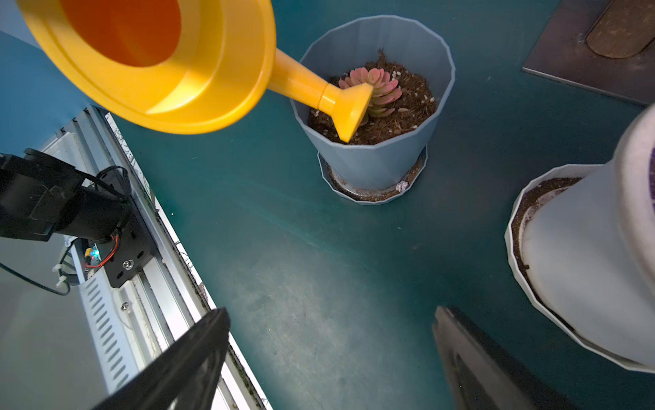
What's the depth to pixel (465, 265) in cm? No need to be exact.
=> ~25 centimetres
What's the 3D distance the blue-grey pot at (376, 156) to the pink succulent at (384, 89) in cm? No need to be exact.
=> ~8 centimetres
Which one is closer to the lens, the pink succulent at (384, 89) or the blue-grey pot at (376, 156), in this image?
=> the blue-grey pot
